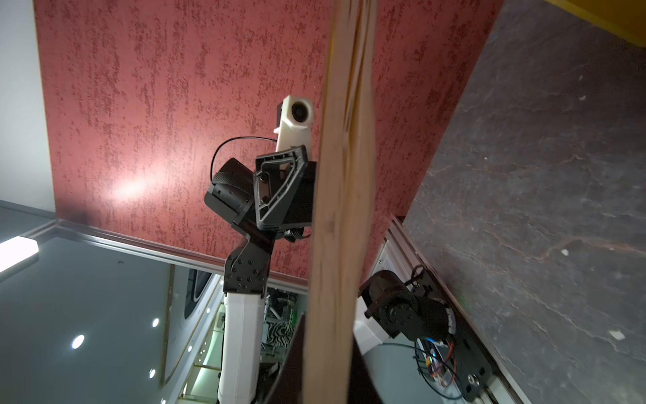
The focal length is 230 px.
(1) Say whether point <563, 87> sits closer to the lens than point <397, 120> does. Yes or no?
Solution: Yes.
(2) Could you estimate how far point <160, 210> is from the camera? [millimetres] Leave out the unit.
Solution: 649
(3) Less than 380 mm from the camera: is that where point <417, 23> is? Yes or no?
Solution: No.
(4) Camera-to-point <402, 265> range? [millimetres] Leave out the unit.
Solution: 573
